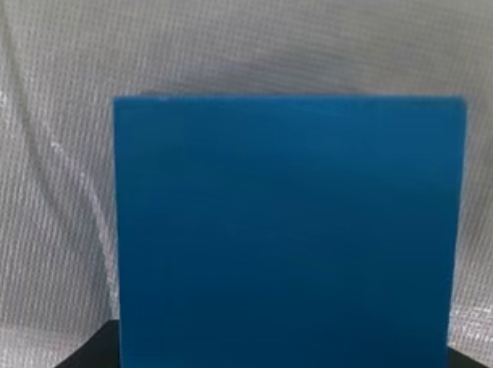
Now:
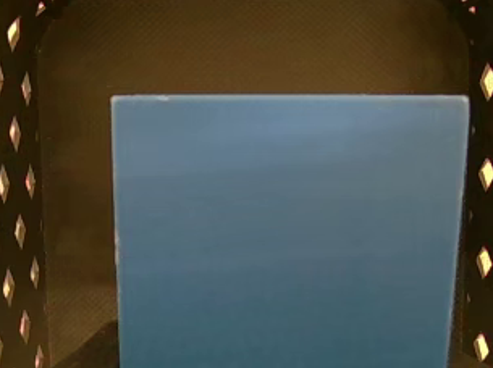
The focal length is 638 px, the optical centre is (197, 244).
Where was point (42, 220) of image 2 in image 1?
out of view
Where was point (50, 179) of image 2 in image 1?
out of view
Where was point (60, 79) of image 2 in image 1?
out of view
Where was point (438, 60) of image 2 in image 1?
out of view
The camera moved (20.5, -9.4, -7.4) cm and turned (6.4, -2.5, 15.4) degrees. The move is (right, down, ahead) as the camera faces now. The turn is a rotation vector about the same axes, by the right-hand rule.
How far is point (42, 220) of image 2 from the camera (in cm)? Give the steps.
Same point in image 1: out of view, so can't triangulate
Depth ≈ 17.8 cm
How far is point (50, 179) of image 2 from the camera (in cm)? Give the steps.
Same point in image 1: out of view, so can't triangulate
Depth ≈ 17.7 cm
